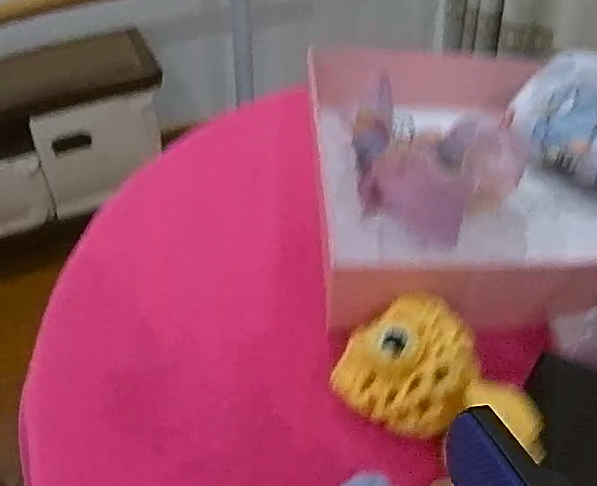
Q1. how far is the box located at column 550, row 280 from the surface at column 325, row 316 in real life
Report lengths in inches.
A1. Close to 5.0 in.

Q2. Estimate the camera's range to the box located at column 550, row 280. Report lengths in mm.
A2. 277 mm, roughly.

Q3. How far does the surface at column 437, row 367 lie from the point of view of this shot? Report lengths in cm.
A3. It's about 24.7 cm away.

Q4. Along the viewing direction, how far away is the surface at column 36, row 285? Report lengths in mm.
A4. Roughly 1333 mm.

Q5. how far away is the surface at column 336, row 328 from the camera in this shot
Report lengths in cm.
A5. The surface at column 336, row 328 sits about 30.3 cm away.

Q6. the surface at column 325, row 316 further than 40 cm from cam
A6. no

